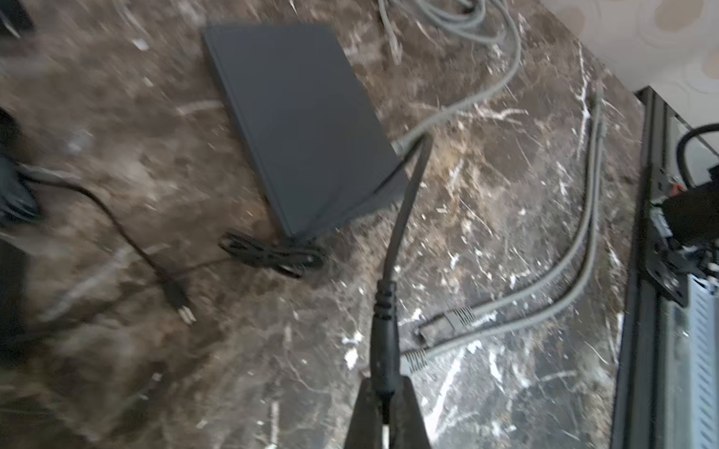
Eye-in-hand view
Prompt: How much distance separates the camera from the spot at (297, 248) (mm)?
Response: about 222 mm

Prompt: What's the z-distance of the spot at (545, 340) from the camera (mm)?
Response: about 266 mm

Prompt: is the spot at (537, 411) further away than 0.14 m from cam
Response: yes

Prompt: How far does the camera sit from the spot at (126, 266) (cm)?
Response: about 19.0 cm

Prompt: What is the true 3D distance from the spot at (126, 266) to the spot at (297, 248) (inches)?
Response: about 3.7 in

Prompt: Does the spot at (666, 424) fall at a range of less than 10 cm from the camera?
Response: no

